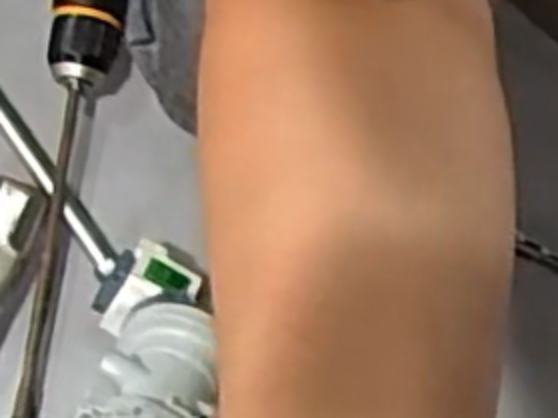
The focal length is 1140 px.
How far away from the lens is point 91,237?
0.707m

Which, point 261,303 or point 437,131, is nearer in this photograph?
point 261,303

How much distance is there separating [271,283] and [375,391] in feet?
0.118

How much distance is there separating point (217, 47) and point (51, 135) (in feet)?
1.342

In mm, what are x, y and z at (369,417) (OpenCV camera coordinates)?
(19, 44, 241)

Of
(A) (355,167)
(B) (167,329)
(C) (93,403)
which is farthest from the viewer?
(B) (167,329)

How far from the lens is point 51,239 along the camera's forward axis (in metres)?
0.699

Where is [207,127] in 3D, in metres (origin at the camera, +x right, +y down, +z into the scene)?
(-0.020, -0.023, 0.319)

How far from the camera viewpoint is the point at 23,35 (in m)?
0.742

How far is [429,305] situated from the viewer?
26.6 centimetres

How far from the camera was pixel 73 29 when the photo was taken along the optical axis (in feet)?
2.324

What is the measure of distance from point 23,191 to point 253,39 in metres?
0.408

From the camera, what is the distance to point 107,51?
0.707 meters

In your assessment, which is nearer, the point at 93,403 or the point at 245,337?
the point at 245,337

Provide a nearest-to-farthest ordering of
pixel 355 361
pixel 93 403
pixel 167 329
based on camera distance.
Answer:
pixel 355 361
pixel 93 403
pixel 167 329

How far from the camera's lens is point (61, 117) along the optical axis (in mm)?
722

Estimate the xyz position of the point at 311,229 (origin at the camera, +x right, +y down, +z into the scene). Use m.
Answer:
(0.008, 0.005, 0.274)

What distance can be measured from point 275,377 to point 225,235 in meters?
0.049

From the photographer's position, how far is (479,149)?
1.020ft

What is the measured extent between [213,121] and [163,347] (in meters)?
0.332

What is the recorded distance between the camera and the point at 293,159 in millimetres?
285

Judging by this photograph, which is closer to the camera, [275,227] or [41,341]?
[275,227]
